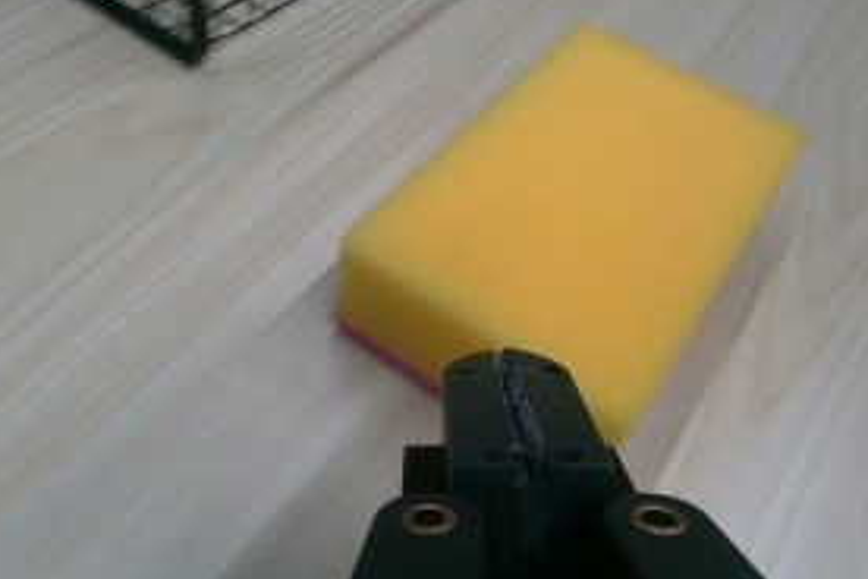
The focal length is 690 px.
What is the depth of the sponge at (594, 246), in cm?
15.5
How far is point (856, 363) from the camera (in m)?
0.181
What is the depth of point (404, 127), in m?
0.204
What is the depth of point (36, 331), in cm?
15.3
